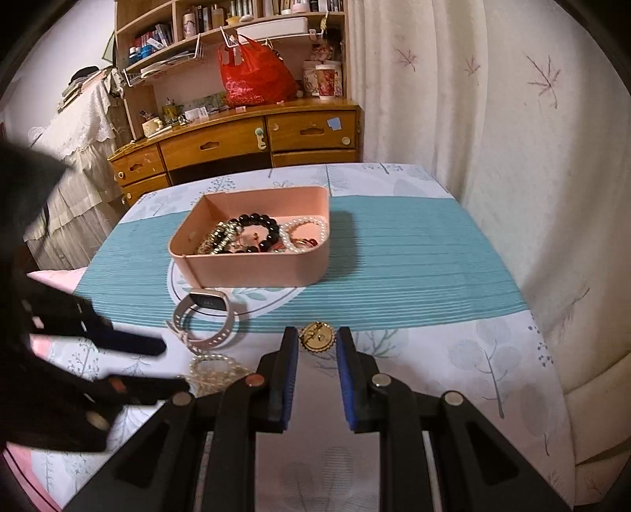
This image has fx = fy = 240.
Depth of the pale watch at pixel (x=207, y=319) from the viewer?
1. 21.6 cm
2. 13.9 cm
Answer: 1.
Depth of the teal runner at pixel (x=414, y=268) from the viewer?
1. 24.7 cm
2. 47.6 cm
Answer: 1.
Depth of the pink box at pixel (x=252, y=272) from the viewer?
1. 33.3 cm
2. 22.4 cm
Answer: 2.
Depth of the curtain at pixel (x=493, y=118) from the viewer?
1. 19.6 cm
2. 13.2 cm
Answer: 1.
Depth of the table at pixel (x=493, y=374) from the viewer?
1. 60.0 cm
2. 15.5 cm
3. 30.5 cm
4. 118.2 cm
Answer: 2.
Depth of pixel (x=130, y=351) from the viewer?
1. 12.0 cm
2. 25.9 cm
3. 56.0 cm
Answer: 1.
